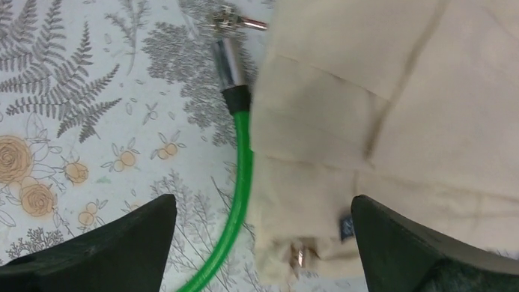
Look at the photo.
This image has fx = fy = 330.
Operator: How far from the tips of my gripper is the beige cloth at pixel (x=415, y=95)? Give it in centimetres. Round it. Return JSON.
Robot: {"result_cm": 13}
